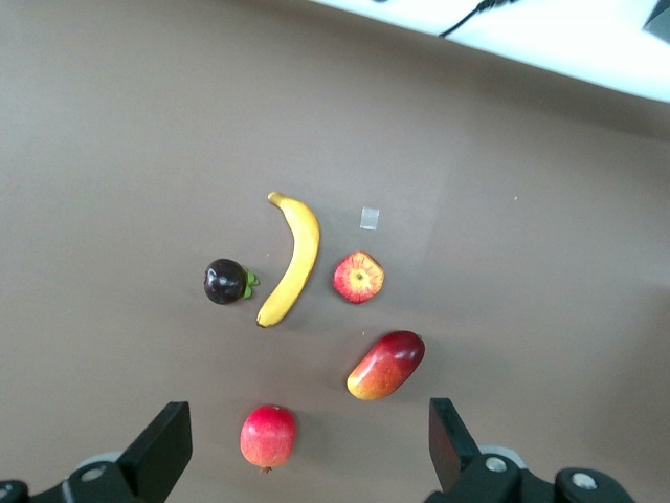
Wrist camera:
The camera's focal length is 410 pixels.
camera to the spot at (23, 93) distance pls
Use mm. Roughly is fine. -> 581 mm
Measure the straight-line distance from the spot at (421, 226) to the spot at (453, 246). Use mm. Roughly is fine. -> 56 mm
How far is the spot at (519, 363) from me, looking through this camera, in mm? Roughly is fine. -> 596 mm
